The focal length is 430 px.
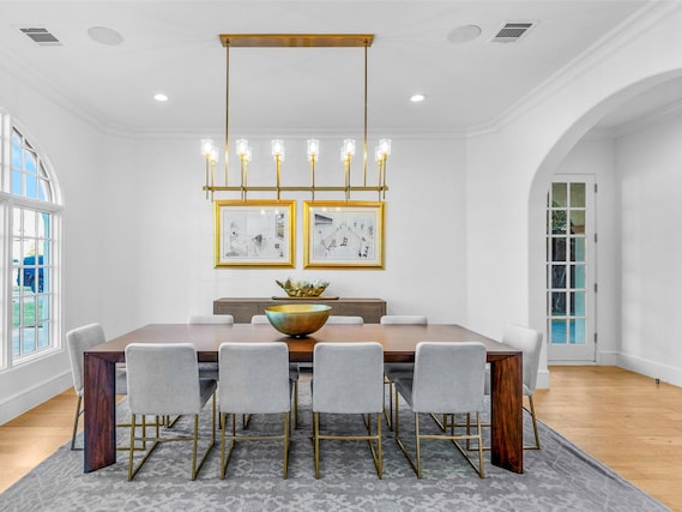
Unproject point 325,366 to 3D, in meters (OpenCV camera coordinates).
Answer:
(-0.09, 0.63, 2.46)

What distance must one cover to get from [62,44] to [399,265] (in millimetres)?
3902

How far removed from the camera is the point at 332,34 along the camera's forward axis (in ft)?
9.89

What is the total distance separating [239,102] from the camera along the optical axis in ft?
14.0

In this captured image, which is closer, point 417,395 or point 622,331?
point 417,395

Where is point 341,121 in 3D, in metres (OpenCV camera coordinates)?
(0.00, -1.53, 4.89)

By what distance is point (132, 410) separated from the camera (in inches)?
98.0

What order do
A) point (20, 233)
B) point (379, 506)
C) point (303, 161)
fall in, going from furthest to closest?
point (303, 161), point (20, 233), point (379, 506)

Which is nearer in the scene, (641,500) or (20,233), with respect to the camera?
(641,500)

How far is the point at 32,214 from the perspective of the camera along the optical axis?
393 centimetres

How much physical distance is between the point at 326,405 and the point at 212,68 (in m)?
2.81

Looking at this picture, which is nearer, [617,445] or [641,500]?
[641,500]

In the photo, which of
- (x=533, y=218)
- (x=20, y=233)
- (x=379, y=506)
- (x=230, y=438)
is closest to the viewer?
(x=379, y=506)

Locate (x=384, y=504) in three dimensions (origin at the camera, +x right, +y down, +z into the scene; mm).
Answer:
(225, 1301, 2261)

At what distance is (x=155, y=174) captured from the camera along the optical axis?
5163 millimetres

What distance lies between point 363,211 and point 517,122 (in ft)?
6.33

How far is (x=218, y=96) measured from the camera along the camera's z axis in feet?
13.5

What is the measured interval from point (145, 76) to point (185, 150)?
5.15ft

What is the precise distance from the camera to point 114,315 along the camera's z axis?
4.99 metres

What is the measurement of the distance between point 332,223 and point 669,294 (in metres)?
3.73

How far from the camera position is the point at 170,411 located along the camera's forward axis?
245 cm

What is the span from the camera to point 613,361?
17.6 ft

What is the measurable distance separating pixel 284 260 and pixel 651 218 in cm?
418
